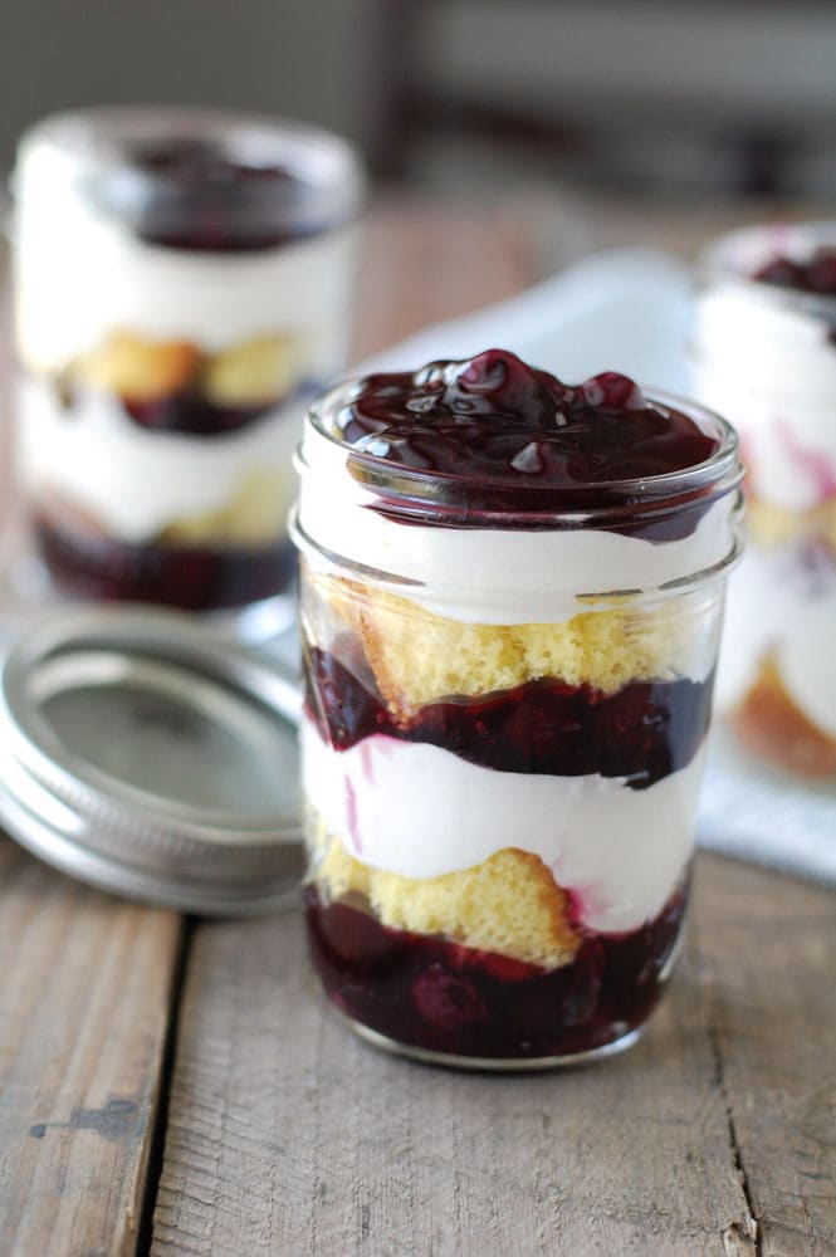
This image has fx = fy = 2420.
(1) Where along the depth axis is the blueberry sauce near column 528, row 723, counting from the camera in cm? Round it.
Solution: 38 cm.
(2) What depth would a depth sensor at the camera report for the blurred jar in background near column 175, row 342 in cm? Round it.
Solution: 54 cm.
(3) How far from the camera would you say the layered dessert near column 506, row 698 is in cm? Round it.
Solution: 37 cm.
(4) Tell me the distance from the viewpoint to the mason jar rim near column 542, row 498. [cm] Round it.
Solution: 37 cm.
